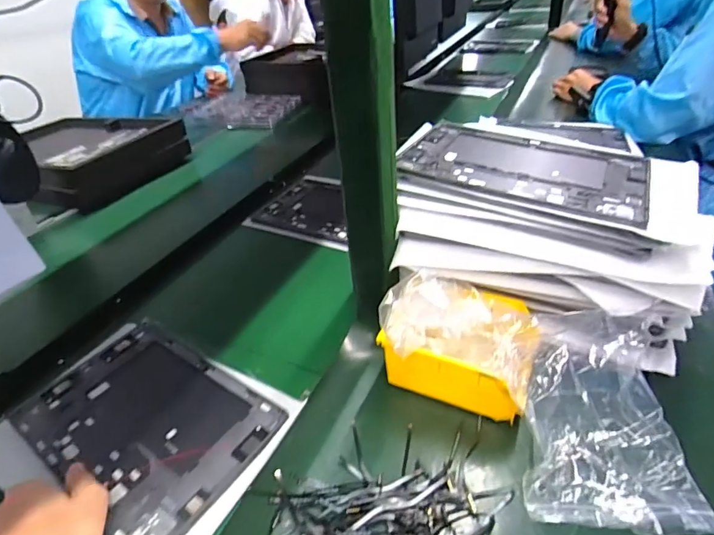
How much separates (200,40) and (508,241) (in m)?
1.110

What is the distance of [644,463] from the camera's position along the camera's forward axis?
0.365m

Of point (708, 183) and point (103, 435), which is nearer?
point (103, 435)

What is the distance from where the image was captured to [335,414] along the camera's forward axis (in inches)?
16.84

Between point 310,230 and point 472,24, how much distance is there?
2.022 metres

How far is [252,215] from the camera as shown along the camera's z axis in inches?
30.28

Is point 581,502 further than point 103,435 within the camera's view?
No

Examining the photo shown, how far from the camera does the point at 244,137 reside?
3.711 ft

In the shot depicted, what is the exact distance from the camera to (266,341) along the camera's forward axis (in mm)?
524

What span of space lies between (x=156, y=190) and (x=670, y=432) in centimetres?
98.0

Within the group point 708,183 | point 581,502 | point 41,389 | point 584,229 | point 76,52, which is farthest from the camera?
point 76,52

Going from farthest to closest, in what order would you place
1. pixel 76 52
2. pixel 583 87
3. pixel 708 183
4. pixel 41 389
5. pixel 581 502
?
pixel 76 52
pixel 583 87
pixel 708 183
pixel 41 389
pixel 581 502

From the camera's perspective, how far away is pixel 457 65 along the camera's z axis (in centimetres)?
164.5

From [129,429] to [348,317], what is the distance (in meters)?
0.259

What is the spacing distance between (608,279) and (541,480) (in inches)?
7.35

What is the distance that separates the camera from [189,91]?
1.546 m

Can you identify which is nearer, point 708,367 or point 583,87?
point 708,367

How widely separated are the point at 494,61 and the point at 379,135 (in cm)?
148.4

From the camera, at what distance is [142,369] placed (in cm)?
50.5

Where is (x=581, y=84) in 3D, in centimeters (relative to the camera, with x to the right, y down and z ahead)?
(55.8, -45.5, 110.0)

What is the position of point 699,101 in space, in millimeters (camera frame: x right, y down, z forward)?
(636, -310, 820)

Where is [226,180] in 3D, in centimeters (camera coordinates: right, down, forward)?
(-32.8, -21.9, 111.2)

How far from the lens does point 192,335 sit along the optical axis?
0.541 meters
